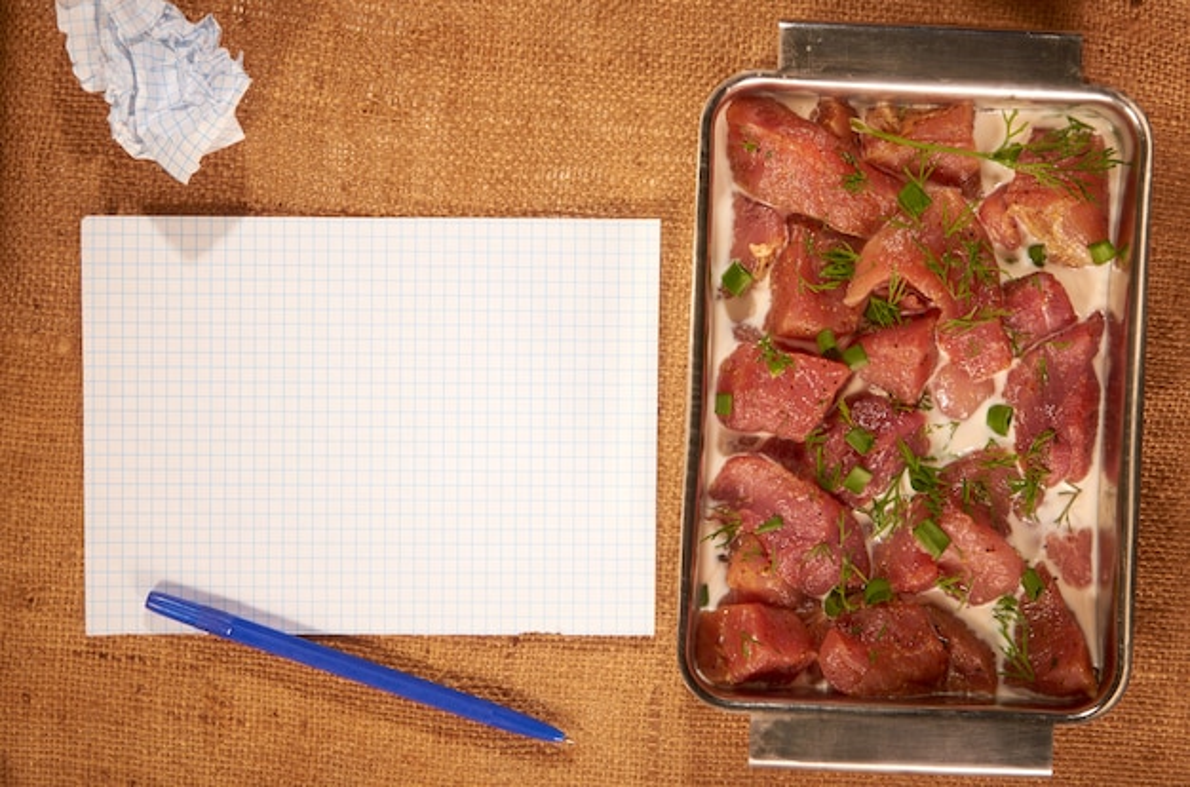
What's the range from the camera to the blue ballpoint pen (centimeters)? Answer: 51.4 cm
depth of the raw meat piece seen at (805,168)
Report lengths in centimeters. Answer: 48.6 cm
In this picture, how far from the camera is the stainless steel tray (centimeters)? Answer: 49.3 cm
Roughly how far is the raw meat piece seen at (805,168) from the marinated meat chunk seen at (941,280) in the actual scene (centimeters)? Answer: 5.9 cm
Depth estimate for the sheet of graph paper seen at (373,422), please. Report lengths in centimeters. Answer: 52.4 cm
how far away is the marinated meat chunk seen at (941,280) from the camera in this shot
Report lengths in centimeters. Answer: 48.7 cm
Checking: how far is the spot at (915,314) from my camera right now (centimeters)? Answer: 50.1 cm
